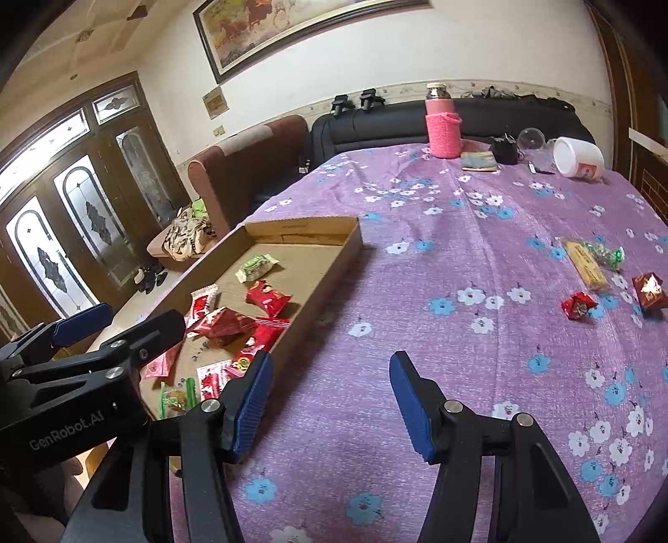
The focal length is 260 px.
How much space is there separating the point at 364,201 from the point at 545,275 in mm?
297

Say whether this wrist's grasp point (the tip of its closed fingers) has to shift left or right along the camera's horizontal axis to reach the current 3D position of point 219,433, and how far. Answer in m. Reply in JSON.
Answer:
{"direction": "left", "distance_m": 0.036}

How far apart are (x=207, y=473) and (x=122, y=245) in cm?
328.9

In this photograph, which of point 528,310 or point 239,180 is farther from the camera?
point 239,180

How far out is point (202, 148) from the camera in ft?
7.741

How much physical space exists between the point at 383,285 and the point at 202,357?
20.3 centimetres

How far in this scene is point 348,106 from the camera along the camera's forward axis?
143.8 cm

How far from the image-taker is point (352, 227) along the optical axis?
0.302 metres

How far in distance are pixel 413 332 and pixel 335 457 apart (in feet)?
0.383

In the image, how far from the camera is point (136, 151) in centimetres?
211.8

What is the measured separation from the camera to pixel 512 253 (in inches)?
9.14

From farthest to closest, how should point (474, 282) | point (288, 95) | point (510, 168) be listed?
point (288, 95)
point (510, 168)
point (474, 282)

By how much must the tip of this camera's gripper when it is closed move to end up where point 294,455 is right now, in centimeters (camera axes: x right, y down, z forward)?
(-2.6, 8.0, 2.1)

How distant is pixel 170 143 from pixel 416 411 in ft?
12.172

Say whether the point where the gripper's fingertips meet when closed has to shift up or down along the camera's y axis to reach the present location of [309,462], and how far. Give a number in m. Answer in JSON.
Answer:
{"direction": "down", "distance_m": 0.081}

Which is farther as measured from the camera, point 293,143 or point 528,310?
point 293,143

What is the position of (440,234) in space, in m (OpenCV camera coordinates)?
(0.135, -0.065, 0.289)

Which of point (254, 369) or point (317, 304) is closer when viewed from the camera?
point (254, 369)

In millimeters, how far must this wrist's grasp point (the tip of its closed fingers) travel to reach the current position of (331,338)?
95

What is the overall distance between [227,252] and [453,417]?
1.229 feet

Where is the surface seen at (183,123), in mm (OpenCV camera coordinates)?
(-1699, -1915, 2152)

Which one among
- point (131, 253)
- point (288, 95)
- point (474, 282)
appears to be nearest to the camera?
point (474, 282)

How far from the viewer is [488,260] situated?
0.774 ft

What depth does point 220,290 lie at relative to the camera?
32.6 centimetres

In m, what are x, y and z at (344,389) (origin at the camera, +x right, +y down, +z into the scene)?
(0.010, 0.076, 0.183)

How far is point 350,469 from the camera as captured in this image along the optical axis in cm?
13.5

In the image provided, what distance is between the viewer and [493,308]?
0.194 meters
